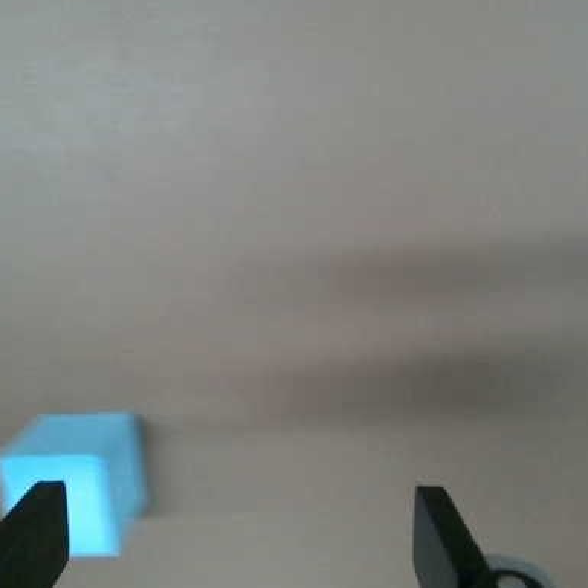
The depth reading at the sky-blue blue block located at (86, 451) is 32.1 centimetres.
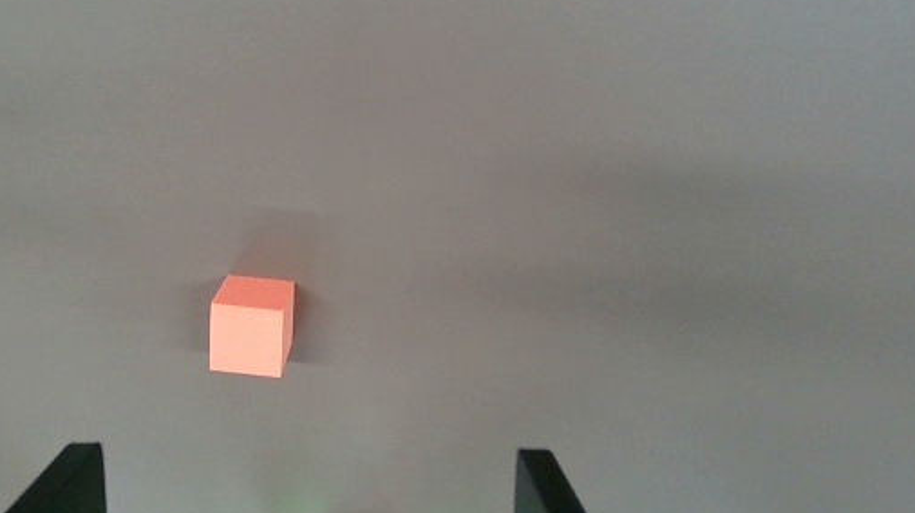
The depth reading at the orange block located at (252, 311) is 56.4 centimetres.
